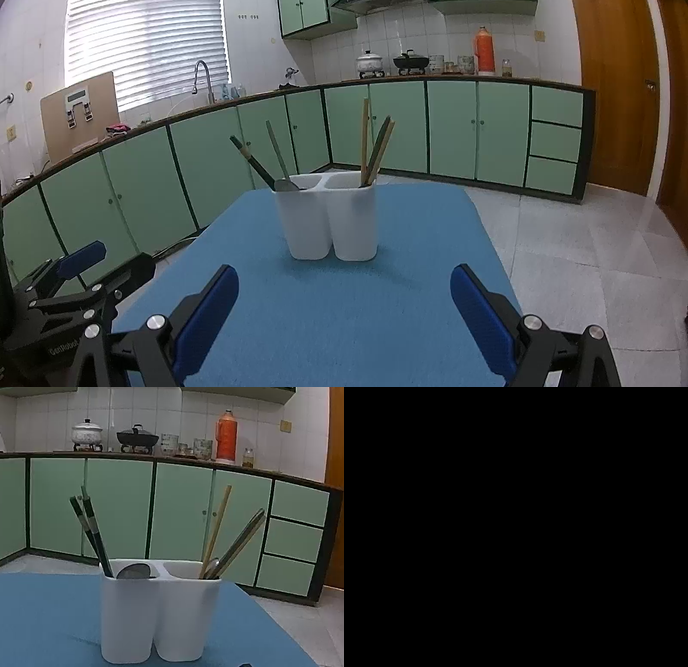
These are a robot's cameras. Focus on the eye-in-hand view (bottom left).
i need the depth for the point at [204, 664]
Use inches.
It's roughly 15.0 inches from the lens.
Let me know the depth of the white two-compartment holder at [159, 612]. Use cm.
Maybe 36.4 centimeters.
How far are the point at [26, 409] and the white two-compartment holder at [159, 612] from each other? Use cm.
I'd say 273.8 centimeters.
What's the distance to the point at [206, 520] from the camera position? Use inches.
Somewhere near 73.4 inches.
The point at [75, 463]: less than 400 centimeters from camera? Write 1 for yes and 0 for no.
1
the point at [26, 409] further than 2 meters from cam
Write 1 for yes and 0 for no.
1
